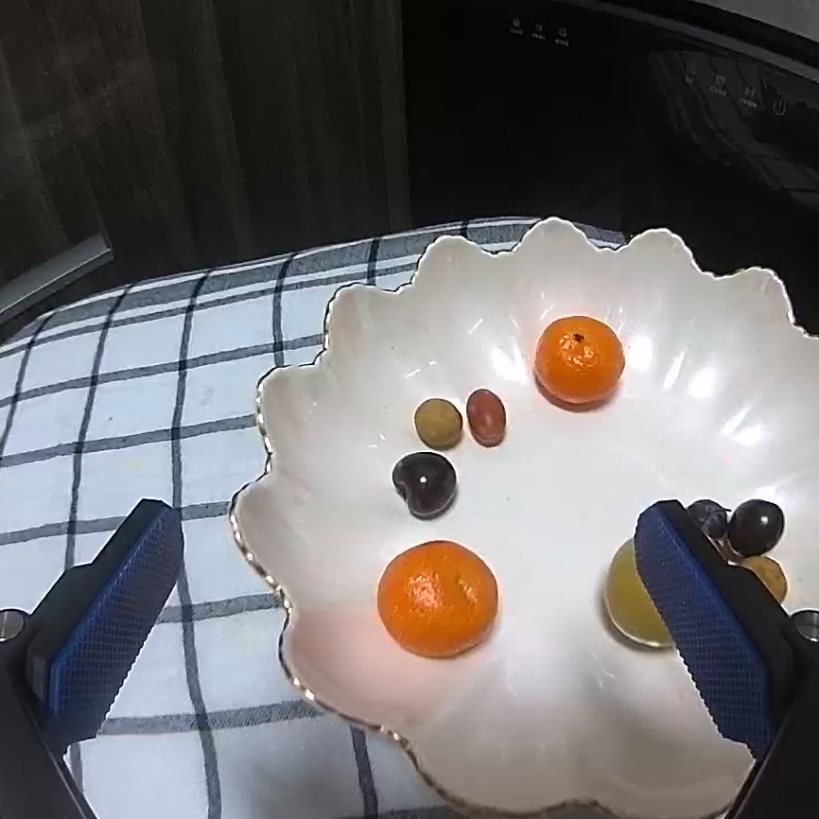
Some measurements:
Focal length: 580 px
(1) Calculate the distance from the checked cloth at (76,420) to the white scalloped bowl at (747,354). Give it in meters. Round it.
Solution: 0.38 meters
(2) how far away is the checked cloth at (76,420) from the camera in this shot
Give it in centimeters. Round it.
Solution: 30 centimeters
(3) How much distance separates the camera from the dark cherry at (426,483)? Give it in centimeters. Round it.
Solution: 24 centimeters
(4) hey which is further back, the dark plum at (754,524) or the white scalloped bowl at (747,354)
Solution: the white scalloped bowl
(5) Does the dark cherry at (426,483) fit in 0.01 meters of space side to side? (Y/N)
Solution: N
